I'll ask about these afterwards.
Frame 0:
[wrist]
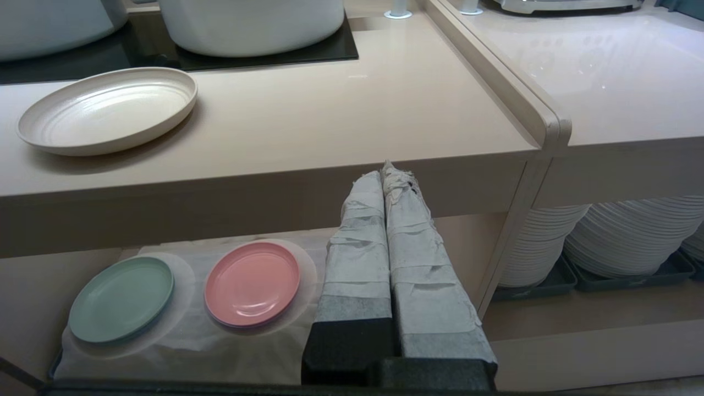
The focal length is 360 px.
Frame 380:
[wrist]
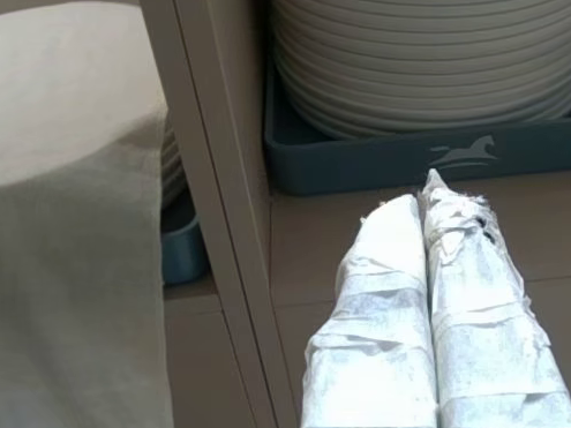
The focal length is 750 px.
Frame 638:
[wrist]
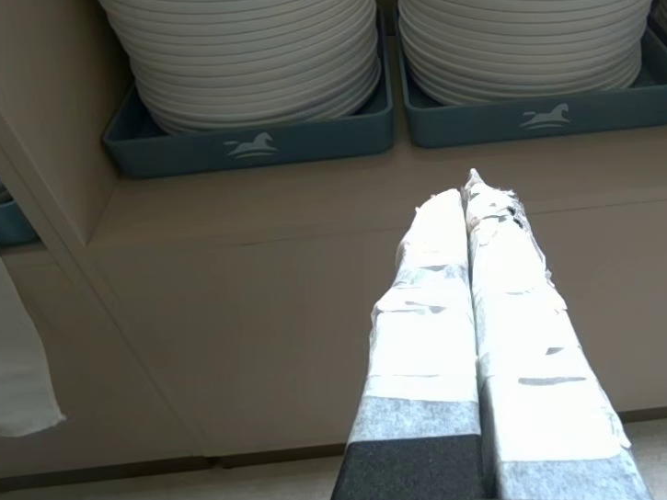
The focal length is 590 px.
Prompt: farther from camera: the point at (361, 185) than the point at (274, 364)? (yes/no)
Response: no

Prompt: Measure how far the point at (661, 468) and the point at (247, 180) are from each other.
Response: 58.8 centimetres

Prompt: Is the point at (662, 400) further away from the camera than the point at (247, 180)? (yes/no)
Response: yes

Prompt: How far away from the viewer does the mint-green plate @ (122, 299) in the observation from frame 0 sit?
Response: 72.1 centimetres

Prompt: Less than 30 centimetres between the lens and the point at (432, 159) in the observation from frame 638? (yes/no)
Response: no

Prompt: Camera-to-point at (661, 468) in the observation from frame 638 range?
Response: 67.0 centimetres

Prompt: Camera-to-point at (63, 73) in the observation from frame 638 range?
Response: 50.5 centimetres

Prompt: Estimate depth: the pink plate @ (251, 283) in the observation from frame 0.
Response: 73.0 centimetres

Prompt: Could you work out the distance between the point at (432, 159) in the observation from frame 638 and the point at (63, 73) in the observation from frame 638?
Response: 31.1 centimetres

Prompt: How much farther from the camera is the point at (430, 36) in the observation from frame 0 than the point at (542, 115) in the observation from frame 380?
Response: 12.8 centimetres

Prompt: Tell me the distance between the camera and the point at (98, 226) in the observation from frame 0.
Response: 38.0 centimetres

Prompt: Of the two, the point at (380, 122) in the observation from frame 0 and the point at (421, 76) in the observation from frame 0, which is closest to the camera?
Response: the point at (380, 122) in the observation from frame 0

